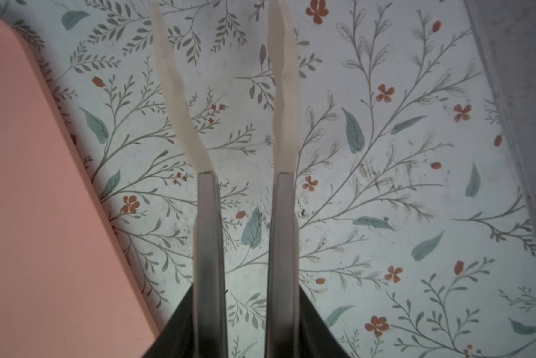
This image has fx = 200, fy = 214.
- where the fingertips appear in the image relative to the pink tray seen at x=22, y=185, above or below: below
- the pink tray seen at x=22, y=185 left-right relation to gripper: left
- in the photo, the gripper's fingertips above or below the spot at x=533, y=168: below
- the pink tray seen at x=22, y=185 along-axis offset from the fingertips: 3 inches
